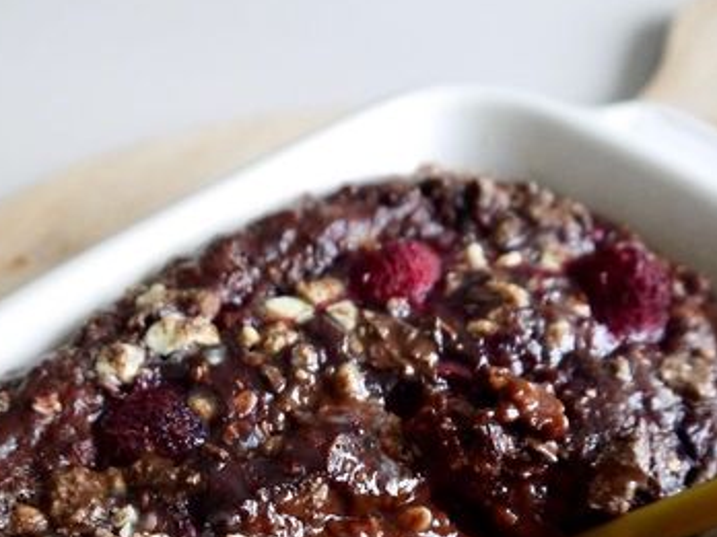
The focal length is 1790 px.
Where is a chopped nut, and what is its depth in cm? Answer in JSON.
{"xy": [180, 334], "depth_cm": 27.1}
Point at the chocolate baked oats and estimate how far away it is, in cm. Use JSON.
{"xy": [326, 507], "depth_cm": 25.4}
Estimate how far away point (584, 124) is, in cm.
31.5
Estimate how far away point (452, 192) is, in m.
0.301
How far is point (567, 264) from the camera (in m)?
0.296
